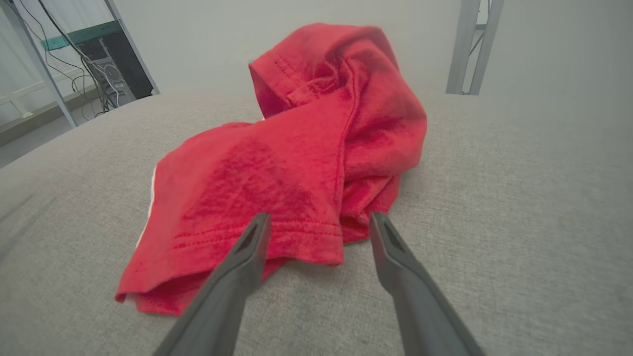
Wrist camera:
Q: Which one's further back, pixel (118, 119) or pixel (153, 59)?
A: Pixel (153, 59)
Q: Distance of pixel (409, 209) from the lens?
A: Approximately 15 cm
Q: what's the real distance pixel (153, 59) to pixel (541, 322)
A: Approximately 109 cm
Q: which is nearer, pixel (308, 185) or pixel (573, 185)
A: Pixel (308, 185)
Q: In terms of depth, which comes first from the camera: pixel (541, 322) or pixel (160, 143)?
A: Pixel (541, 322)
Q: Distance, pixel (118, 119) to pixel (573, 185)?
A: Approximately 56 cm
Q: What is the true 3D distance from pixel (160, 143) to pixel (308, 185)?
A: Approximately 25 cm
